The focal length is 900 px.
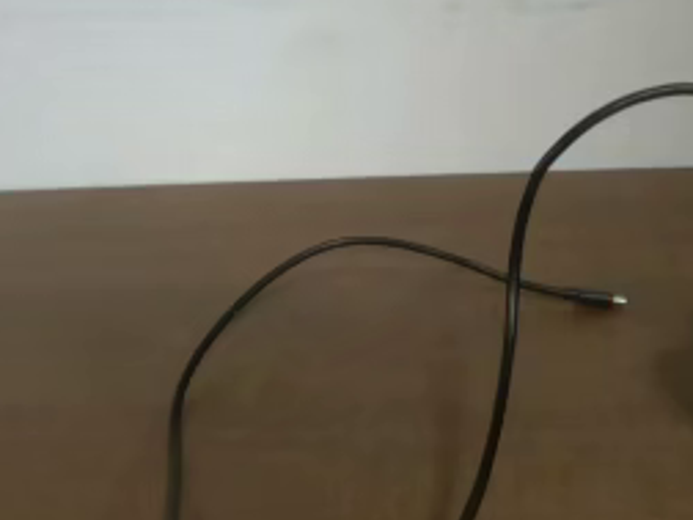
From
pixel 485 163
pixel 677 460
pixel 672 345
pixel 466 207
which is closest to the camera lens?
pixel 677 460

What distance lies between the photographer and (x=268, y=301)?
0.49m

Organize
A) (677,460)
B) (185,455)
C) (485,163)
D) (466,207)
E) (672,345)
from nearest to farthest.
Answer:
1. (677,460)
2. (185,455)
3. (672,345)
4. (466,207)
5. (485,163)

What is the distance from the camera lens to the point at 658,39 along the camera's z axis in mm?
567

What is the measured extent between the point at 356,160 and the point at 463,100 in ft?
0.28

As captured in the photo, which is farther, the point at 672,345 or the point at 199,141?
the point at 199,141

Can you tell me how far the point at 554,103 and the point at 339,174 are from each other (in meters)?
0.16

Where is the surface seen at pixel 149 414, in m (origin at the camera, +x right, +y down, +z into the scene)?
(-0.089, 0.071, 0.415)

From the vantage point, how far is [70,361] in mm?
460

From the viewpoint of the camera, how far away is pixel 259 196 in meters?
0.62

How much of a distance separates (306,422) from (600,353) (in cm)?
14.5

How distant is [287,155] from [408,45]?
4.55 inches

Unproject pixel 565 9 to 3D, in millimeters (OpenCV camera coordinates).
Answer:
(140, -160, 564)

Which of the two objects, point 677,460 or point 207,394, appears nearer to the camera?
point 677,460

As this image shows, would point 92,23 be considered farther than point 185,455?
Yes

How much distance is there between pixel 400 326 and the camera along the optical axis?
0.46 meters

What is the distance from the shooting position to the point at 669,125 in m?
0.59

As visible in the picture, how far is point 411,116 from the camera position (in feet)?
2.00

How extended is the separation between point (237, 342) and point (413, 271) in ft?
0.37

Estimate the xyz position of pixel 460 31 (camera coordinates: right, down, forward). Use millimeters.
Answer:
(75, -148, 578)

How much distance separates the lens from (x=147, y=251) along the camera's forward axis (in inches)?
22.15

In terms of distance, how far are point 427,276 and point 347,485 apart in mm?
171

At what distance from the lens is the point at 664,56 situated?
572mm
